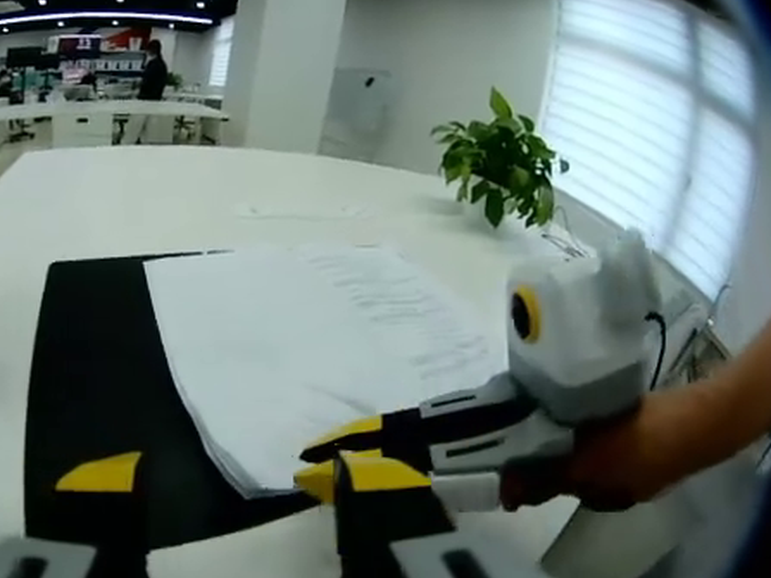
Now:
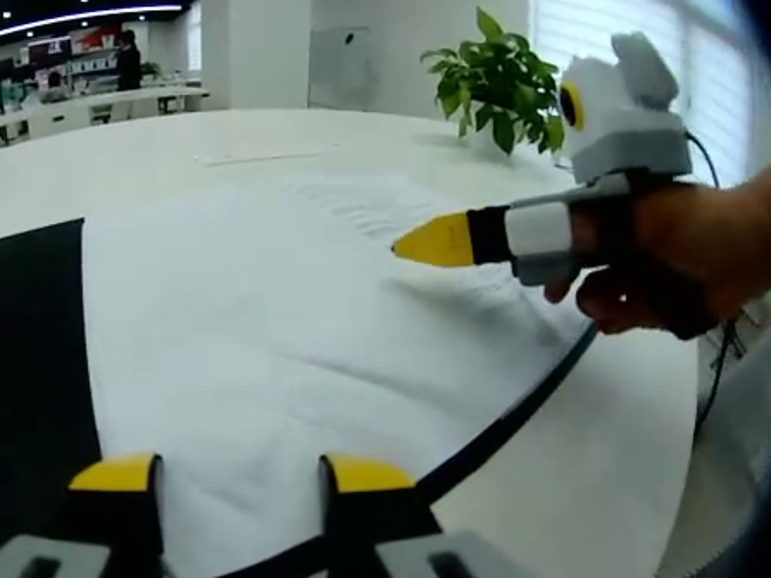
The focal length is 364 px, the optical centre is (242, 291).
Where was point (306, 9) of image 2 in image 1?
[333, 47]
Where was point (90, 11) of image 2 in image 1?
[123, 11]
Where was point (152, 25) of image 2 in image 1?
[180, 34]
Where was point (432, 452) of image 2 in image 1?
hidden
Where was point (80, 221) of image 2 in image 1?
[140, 260]
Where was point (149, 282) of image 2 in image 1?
[207, 325]
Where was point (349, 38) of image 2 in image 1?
[369, 82]
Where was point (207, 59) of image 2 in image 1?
[232, 82]
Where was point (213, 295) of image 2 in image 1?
[254, 342]
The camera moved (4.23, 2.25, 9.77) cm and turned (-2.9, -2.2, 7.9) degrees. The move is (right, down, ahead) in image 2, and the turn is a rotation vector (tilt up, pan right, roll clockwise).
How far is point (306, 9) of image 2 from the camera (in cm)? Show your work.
Same point in image 1: (333, 47)
Lens distortion: too large to triangulate
Depth by eye: about 227.9 cm
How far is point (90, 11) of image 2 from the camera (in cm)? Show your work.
Same point in image 1: (123, 11)
Lens distortion: too large to triangulate
Depth by eye: about 469.2 cm
